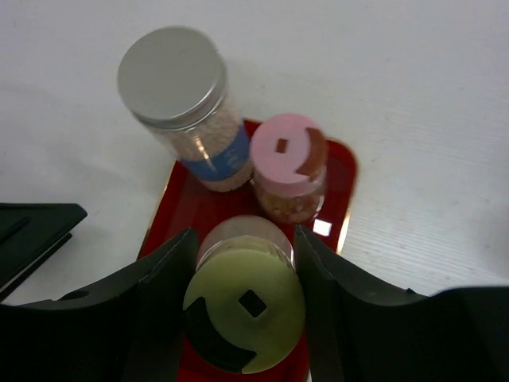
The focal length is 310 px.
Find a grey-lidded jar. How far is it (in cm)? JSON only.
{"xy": [172, 79], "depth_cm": 16.3}
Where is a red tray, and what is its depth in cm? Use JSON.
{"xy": [188, 204], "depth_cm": 30.3}
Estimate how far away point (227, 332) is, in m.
0.101
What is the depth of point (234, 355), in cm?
9.9
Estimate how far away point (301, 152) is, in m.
0.189
